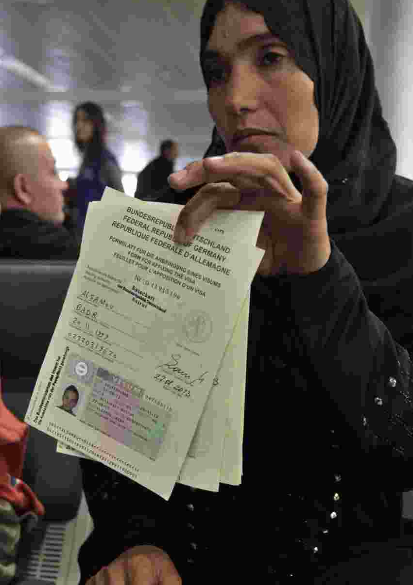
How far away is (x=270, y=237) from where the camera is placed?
78 centimetres

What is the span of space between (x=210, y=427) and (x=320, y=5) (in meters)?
0.58

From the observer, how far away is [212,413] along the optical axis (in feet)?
2.35

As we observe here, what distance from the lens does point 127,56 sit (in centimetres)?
1013

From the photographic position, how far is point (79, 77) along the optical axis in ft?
38.9

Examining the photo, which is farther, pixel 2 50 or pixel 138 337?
pixel 2 50

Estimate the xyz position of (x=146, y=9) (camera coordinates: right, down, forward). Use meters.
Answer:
(-0.65, -3.05, 7.89)

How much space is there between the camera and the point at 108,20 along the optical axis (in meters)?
8.39

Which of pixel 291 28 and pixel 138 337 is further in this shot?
pixel 291 28

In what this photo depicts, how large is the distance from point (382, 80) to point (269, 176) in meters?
4.35

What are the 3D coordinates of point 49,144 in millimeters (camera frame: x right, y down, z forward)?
(-465, -439, 2158)

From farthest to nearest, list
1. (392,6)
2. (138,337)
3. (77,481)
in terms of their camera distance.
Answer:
(392,6)
(77,481)
(138,337)

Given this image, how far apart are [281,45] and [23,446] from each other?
81 cm

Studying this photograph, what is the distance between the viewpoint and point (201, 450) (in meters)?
0.73

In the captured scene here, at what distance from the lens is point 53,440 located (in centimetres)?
150

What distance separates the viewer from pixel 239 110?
85 centimetres

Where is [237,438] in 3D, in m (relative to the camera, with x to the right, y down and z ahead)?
(0.03, 0.15, 0.72)

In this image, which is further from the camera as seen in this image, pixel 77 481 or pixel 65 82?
pixel 65 82

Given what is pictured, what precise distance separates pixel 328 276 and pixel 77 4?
25.9ft

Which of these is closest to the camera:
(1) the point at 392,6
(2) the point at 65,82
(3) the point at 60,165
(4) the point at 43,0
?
(1) the point at 392,6

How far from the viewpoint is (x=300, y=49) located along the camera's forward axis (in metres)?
0.89

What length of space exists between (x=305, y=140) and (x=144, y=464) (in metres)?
0.43

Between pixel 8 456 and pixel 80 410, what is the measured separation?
0.57 metres
